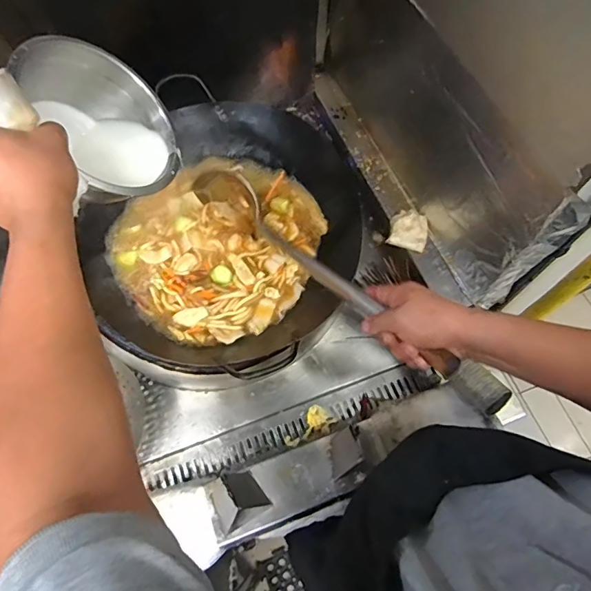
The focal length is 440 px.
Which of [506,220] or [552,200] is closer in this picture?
[552,200]

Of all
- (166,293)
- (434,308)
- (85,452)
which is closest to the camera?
(85,452)

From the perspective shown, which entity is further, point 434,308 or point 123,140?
point 123,140

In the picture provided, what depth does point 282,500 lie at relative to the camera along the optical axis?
23.46 inches

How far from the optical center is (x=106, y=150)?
0.52 meters

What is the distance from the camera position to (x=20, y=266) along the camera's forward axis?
1.032ft

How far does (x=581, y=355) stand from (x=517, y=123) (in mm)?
271

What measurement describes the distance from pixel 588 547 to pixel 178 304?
1.828ft

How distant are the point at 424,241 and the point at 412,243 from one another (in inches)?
0.84

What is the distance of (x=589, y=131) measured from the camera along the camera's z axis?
425mm

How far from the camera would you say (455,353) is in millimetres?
464

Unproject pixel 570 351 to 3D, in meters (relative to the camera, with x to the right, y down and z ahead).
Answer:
(0.249, 0.051, 0.402)

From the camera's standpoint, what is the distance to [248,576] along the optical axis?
1.22m

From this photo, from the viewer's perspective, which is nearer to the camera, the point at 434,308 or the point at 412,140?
the point at 434,308

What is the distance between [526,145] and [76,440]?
52.5cm

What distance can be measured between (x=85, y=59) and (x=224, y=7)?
1.049ft

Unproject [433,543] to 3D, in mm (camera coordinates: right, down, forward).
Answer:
(95, 171, 306)

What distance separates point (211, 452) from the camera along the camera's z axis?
2.283 feet

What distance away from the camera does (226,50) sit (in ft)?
2.46

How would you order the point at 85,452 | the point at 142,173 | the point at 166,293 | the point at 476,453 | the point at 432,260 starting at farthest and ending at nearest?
the point at 432,260 → the point at 166,293 → the point at 142,173 → the point at 476,453 → the point at 85,452

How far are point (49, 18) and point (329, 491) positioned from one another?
2.555ft

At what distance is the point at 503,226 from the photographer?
1.934ft

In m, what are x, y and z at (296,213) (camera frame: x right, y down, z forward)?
(0.002, -0.138, 0.743)
